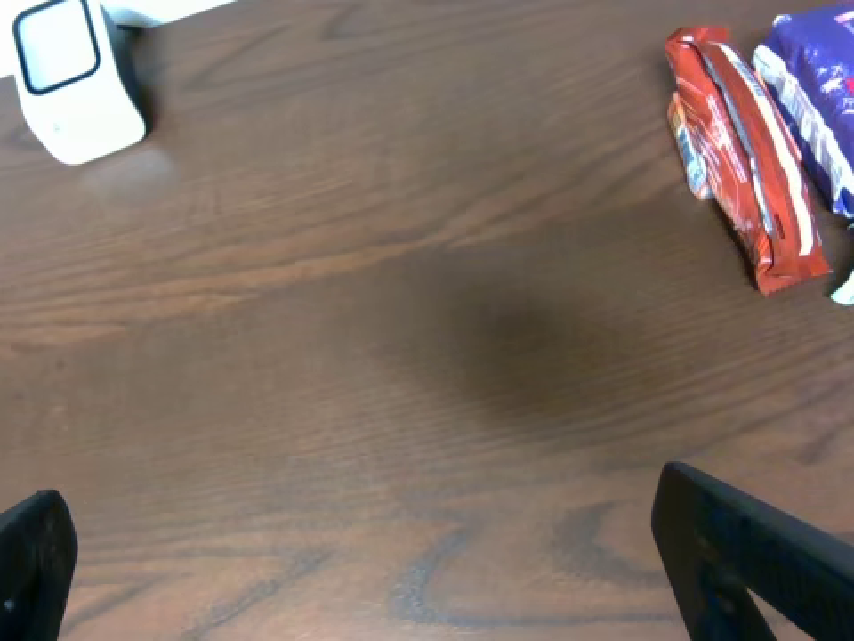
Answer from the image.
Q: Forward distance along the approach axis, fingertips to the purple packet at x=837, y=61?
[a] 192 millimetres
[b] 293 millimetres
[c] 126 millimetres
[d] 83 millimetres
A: b
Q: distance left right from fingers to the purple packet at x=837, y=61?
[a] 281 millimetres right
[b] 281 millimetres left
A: a
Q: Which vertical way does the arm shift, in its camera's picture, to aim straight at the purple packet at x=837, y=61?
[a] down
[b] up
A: b
